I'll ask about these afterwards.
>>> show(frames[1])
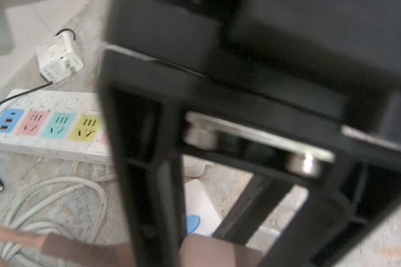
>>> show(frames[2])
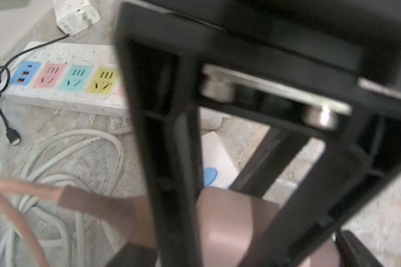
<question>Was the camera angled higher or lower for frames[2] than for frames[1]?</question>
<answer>lower</answer>
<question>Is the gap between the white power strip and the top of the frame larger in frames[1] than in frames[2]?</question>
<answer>yes</answer>
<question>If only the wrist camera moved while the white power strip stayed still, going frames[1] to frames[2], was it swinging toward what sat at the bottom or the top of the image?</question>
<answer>the bottom</answer>
